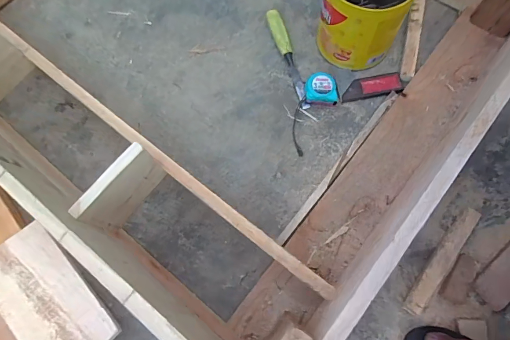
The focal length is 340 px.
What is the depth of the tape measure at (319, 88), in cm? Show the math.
Opposite edges: (304, 88), (337, 88)
Physical size across the view ≈ 6.5 cm
Size in pixels = 337 - 304 = 33 px
Distance = focal length × physical size / size in pixels = 340 × 6.5 / 33 = 67.0 cm
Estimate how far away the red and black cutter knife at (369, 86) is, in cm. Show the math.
Opposite edges: (341, 95), (405, 84)
Physical size across the view ≈ 12.9 cm
Size in pixels = √((405 - 341)² + (95 - 84)²) = 65 px
Distance = focal length × physical size / size in pixels = 340 × 12.9 / 65 = 67.5 cm
